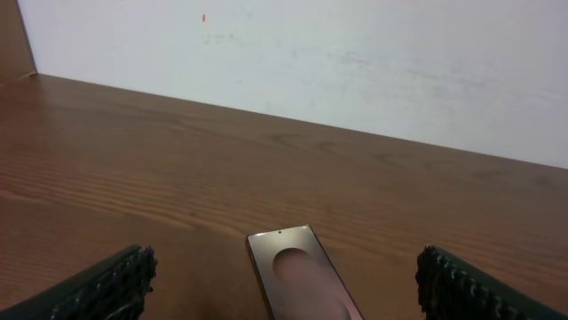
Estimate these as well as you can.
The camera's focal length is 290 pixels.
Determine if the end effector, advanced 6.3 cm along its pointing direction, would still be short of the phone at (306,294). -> Yes.
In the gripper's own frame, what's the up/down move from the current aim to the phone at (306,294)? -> Down: 15.9 cm.
